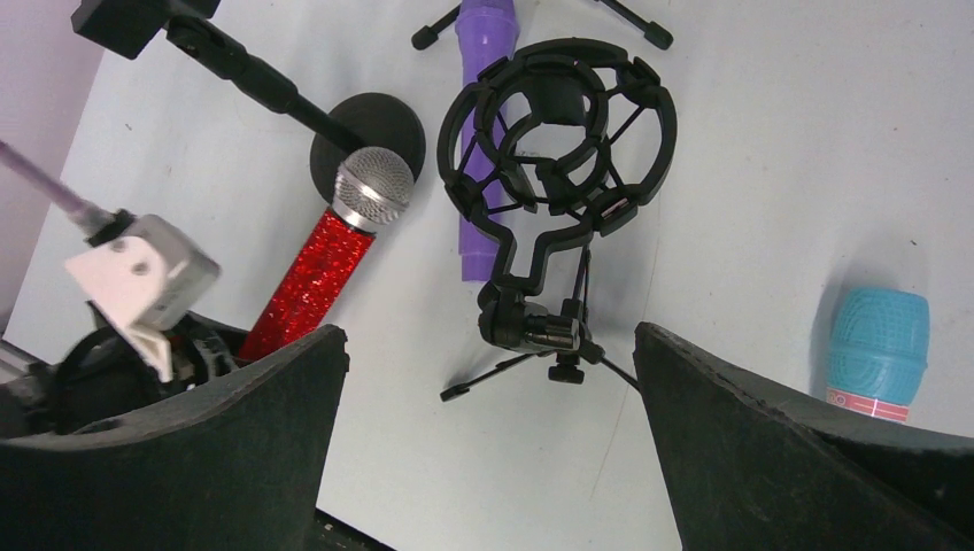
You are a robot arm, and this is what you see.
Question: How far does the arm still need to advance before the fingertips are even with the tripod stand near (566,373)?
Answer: 0.066 metres or so.

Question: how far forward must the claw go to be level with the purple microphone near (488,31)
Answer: The purple microphone near (488,31): 0.298 metres.

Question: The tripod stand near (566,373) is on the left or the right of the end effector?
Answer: Right, as far as I can tell.

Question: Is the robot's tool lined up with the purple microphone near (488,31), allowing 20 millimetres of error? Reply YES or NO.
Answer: NO

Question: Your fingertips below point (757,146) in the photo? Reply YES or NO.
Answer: YES.

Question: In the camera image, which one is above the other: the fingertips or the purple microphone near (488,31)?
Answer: The purple microphone near (488,31) appears above the fingertips in the camera image.

